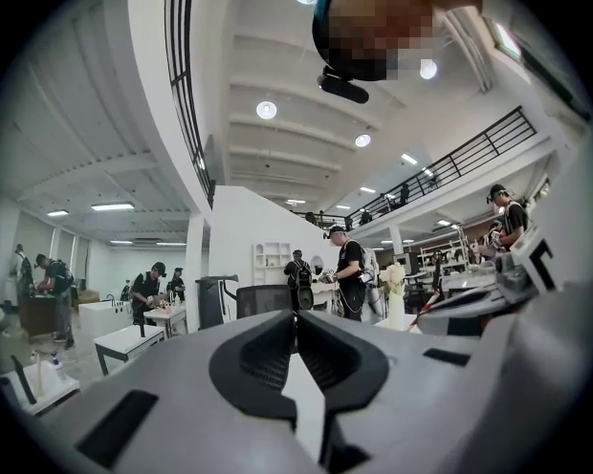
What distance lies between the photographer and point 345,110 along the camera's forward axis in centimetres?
412.6

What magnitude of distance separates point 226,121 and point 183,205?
137.06 inches

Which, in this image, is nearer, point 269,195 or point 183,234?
point 183,234

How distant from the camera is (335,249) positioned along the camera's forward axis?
4.831m

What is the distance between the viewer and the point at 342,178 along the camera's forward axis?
7839 mm

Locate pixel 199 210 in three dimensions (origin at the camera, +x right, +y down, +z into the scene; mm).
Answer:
(-2028, -556, 2661)

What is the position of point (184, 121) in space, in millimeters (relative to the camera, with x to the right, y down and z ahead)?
(-1779, -1852, 1572)

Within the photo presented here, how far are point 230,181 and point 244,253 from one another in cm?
509.4

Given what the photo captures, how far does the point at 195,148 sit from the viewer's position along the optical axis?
232.7 cm

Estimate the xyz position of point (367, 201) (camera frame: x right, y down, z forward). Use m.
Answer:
(4.979, -2.512, 9.403)

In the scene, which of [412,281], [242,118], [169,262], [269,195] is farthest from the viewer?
[269,195]

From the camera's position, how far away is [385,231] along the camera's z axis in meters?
5.949

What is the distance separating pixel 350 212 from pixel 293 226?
8.182 meters

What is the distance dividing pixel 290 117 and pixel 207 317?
21.255 feet

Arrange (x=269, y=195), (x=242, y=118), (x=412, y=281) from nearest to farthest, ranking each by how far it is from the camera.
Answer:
(x=412, y=281)
(x=242, y=118)
(x=269, y=195)

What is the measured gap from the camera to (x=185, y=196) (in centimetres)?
207.4

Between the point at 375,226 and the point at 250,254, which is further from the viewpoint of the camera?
the point at 375,226

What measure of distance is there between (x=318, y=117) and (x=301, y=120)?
0.636 m

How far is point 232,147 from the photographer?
5447 millimetres

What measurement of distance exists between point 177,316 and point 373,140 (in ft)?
28.747

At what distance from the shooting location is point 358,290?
146.1 cm

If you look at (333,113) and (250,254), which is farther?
(333,113)

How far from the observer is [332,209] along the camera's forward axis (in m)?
10.596
